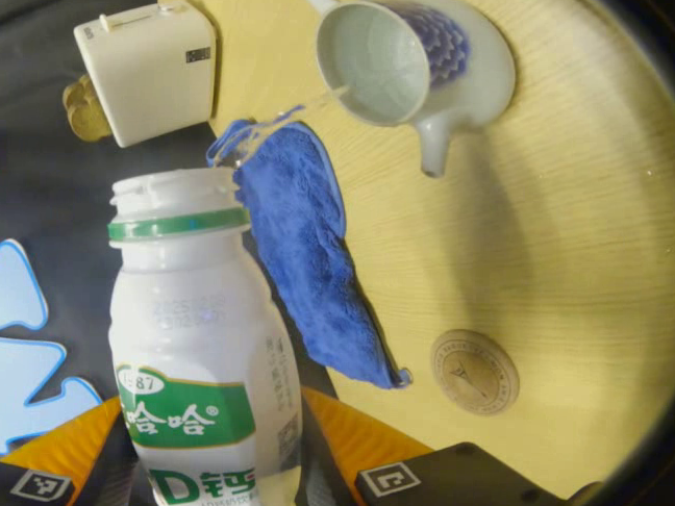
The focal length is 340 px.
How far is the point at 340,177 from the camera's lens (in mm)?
289

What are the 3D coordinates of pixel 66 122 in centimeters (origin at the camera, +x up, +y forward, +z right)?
(20.4, 28.8, -33.3)

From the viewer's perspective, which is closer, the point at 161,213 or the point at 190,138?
the point at 161,213

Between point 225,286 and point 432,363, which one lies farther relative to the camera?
point 432,363

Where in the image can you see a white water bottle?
(201, 359)

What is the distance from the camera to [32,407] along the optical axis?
0.25m

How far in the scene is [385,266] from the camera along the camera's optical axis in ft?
1.01

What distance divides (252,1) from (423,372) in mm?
438

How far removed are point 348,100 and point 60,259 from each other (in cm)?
39.1

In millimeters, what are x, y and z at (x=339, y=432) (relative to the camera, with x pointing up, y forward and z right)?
(-71, 102, 7)

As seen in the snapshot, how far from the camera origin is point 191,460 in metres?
0.08

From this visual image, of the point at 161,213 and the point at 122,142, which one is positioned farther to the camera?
the point at 122,142

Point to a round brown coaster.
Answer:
[474, 372]

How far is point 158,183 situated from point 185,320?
4.1 cm

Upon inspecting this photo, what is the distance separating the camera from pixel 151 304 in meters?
0.07

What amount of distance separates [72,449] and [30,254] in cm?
37.3

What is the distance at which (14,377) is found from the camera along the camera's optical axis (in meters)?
0.24

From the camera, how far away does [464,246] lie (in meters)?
0.23

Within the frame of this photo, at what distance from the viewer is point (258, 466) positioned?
8.5cm
